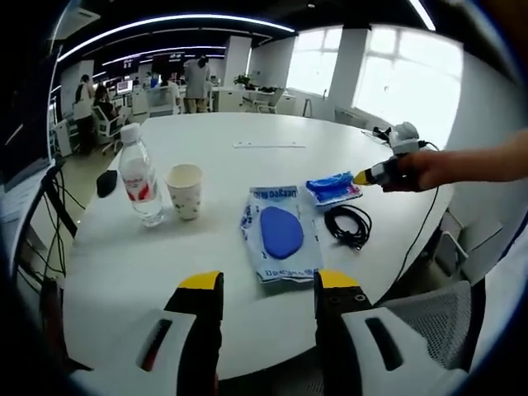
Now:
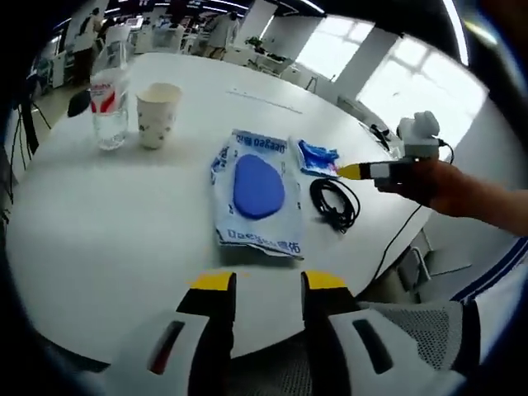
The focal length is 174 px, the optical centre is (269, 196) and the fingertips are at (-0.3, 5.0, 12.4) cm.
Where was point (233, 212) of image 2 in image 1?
[266, 257]
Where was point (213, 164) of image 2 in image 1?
[242, 223]
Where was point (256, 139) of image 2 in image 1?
[271, 191]
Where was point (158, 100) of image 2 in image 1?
[186, 184]
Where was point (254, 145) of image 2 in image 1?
[270, 197]
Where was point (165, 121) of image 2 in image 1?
[195, 198]
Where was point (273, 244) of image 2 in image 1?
[301, 273]
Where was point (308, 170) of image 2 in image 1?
[321, 204]
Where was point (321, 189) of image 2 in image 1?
[334, 217]
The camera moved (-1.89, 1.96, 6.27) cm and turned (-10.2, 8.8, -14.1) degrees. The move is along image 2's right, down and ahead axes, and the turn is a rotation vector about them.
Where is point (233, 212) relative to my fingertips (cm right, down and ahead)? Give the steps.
Match in image 1: (266, 257)
Lens distortion: small
Corrected for the turn = (266, 257) rotated by (10.2, -8.8, 14.1) degrees = (229, 219)
Shift in y = 219 − 212 = 7 px, too small to triangulate
Estimated depth ≈ 19.4 cm
Right of the camera = (x − centre x) × depth / focal length = (233 − 269) × 19.4 / 174 = -4.0 cm
Down from the camera = (y − centre y) × depth / focal length = (212 − 196) × 19.4 / 174 = 1.8 cm
Offset = (right, down, depth) − fingertips = (-4.0, 1.8, 19.4) − (-0.3, 5.0, 12.4) = (-3.7, -3.2, 7.0) cm
If I closed now, would that point be between the fingertips? no
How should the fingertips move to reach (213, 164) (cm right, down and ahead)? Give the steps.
Match in image 1: (242, 223)
Lens distortion: small
Corrected for the turn = (242, 223) rotated by (10.2, -8.8, 14.1) degrees = (212, 182)
Shift in y = 182 − 164 = 18 px
Pixels from centre = 182 − 196 = -14 px
Depth = (focal length × move down − pixels from centre × move ahead) / shift = (174 × 1.96 − (-14) × 6.27) / 18 = (341.04 − (-87.78)) / 18 = 428.82 / 18 = 23.8 cm
Right of the camera ≈ -8.0 cm
Down from the camera ≈ -4.6 cm
Offset = (right, down, depth) − fingertips = (-8.0, -4.6, 23.8) − (-0.3, 5.0, 12.4) = (-7.7, -9.6, 11.4) cm
If I closed now, would that point be between the fingertips? no
